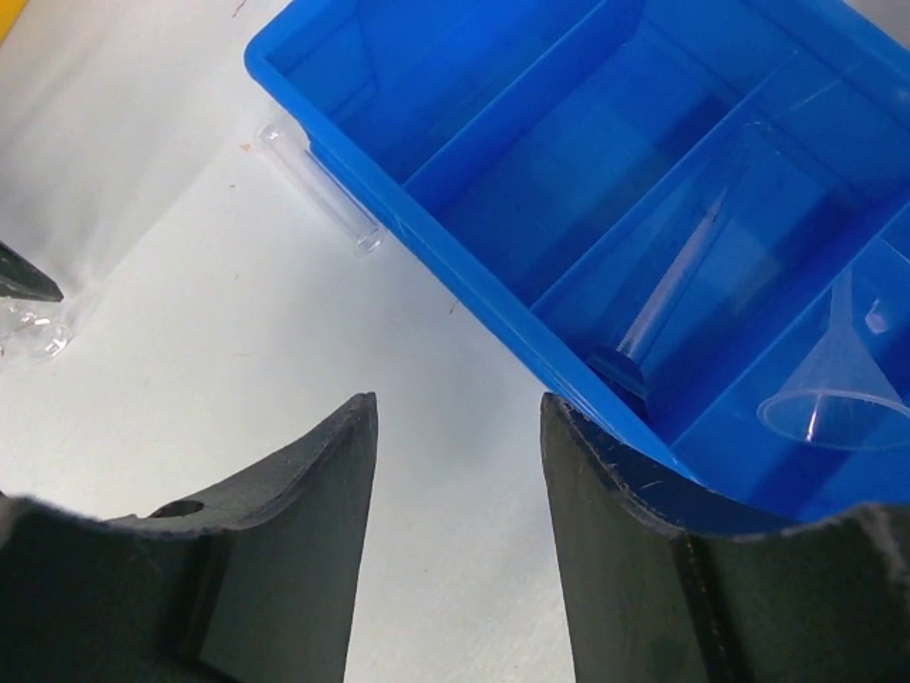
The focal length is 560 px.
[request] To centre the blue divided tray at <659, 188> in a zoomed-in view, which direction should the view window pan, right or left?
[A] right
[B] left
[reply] A
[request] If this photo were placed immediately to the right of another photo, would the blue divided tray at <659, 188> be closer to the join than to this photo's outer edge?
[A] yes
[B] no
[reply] B
